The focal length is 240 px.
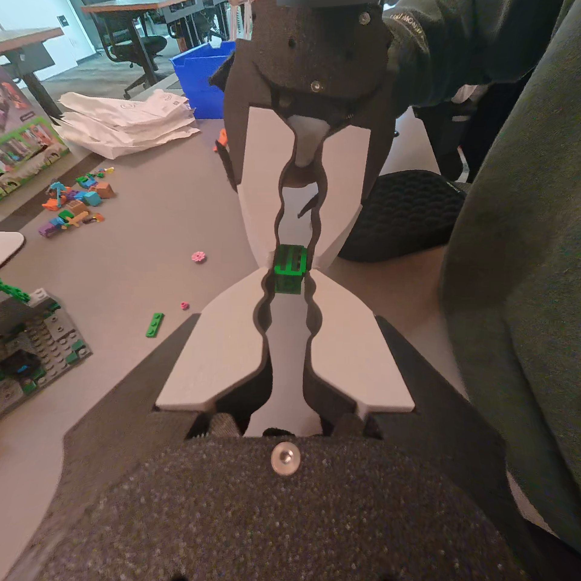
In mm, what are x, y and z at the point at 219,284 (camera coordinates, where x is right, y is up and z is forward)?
(-74, 6, 254)

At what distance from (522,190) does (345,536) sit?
196 millimetres

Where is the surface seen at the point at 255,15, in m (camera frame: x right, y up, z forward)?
(-0.018, 0.141, 0.125)

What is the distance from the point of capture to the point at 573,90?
12.1cm

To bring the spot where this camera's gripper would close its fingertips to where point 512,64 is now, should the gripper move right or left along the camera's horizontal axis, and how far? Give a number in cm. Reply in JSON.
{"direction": "right", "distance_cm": 20.2}

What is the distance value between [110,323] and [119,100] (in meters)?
0.547

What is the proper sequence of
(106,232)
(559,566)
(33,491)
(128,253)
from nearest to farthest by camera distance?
1. (559,566)
2. (33,491)
3. (128,253)
4. (106,232)

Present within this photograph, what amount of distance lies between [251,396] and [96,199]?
426 mm

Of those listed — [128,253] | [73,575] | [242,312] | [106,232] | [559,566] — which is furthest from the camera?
[106,232]

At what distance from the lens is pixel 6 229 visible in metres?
0.335

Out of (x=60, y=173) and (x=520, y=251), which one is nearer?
(x=520, y=251)

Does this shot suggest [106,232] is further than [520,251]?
Yes

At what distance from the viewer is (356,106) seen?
13.5cm

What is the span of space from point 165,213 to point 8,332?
7.98 inches

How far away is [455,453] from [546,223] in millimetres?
151

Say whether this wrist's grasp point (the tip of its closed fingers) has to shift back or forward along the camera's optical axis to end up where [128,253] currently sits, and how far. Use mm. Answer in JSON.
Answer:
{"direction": "forward", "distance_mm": 148}

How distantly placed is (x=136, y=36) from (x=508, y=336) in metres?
3.669

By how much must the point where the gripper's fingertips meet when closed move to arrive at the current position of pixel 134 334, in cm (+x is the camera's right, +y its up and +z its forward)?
(-14.3, -5.0, 8.1)

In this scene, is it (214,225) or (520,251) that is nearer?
(520,251)

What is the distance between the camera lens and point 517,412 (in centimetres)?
14.6

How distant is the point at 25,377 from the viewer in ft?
0.657

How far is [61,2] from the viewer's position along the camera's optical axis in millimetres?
3844

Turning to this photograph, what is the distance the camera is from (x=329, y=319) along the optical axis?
9.2cm

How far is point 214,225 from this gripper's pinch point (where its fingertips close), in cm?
20.9

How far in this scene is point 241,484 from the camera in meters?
0.045

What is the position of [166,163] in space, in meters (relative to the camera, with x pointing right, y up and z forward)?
(-0.216, 0.220, 0.423)

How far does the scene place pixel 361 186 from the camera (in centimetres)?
14.0
